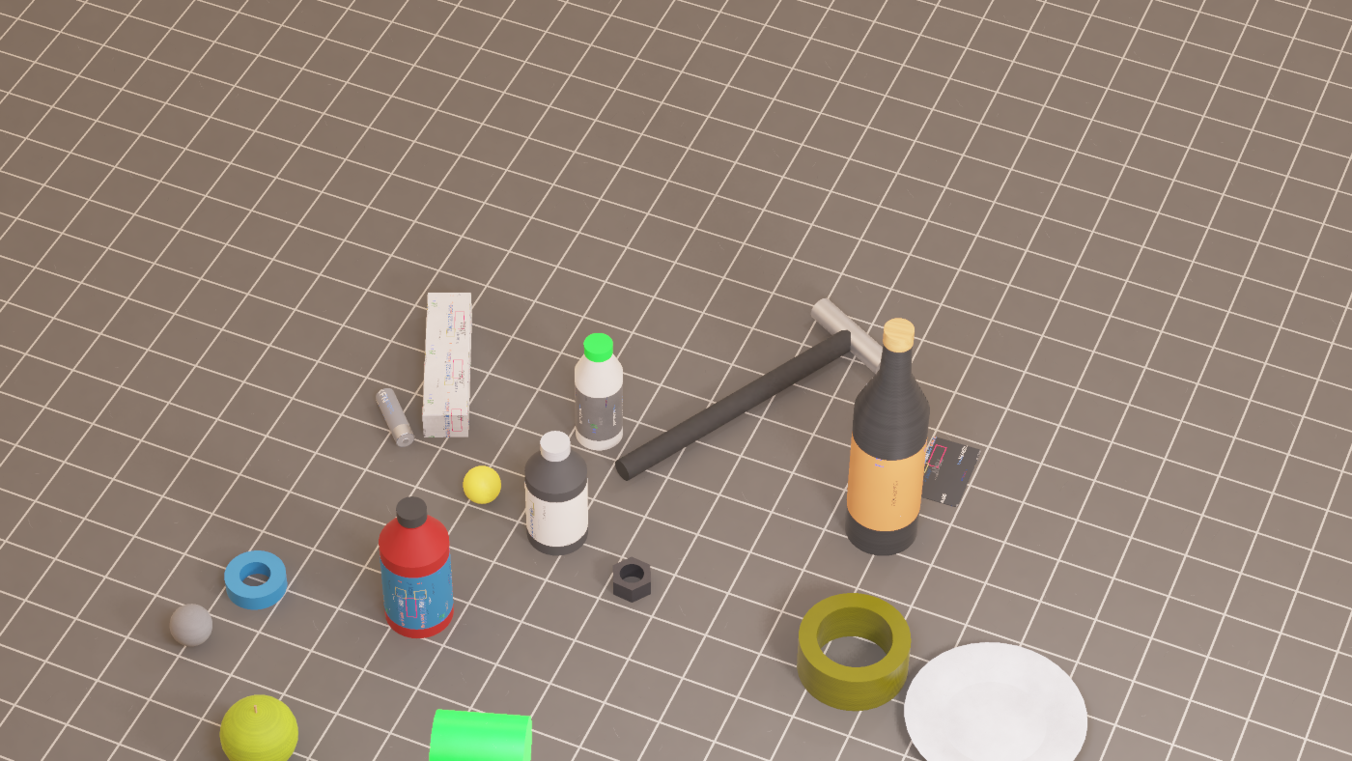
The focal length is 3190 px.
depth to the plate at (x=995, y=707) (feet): 10
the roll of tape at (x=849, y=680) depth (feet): 10
